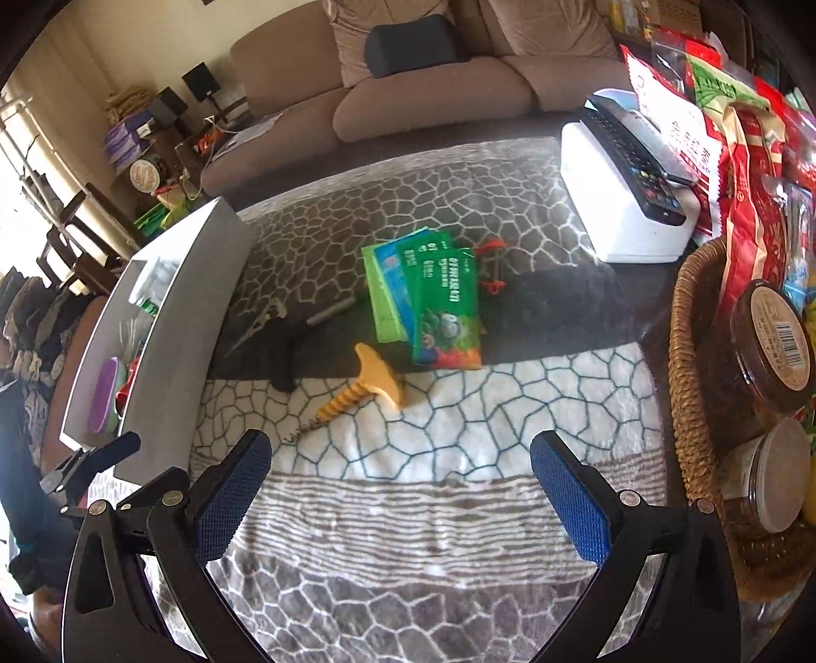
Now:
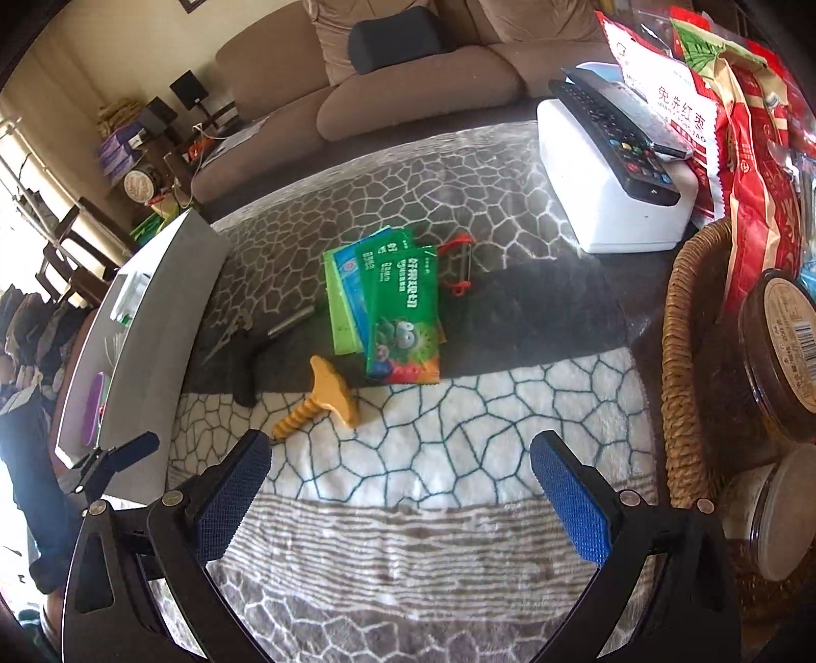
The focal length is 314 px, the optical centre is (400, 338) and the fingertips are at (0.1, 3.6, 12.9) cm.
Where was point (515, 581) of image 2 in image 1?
[553, 543]
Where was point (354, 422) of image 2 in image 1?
[403, 403]
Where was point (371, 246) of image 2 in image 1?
[411, 244]
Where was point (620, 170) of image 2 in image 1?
[640, 195]
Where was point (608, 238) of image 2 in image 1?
[622, 250]
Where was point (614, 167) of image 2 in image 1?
[635, 192]
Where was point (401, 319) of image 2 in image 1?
[445, 311]
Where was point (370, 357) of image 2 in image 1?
[416, 345]
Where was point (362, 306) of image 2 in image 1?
[406, 298]
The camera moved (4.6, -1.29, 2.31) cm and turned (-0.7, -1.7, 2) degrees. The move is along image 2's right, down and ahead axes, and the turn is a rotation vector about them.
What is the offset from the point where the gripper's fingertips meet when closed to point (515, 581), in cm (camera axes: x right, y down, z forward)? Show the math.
Match in image 1: (553, 543)
Lens distortion: too large to triangulate
Depth by eye ≈ 14.4 cm
Right of the camera ≈ 7.3 cm
Down from the camera ≈ 15.3 cm
Offset = (right, down, depth) − fingertips = (7.3, 15.3, 14.4) − (0.1, 3.6, 12.9) = (7.2, 11.7, 1.5) cm
Between the fingers? no
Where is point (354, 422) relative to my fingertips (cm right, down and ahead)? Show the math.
Match in image 1: (403, 403)
Lens distortion: small
Corrected for the turn = (403, 403) rotated by (0.7, 1.7, -2) degrees = (414, 399)
Disparity in x = 414 − 354 = 60 px
Pixels from centre = 414 − 400 = 14 px
Depth = (focal length × move right − pixels from centre × move ahead) / disparity = (314 × 4.6 − 14 × 2.31) / 60 = (1444.4 − 32.34) / 60 = 1412.06 / 60 = 23.5 cm
Right of the camera ≈ -3.6 cm
Down from the camera ≈ 6.5 cm
Offset = (right, down, depth) − fingertips = (-3.6, 6.5, 23.5) − (0.1, 3.6, 12.9) = (-3.7, 2.9, 10.6) cm
Between the fingers? no
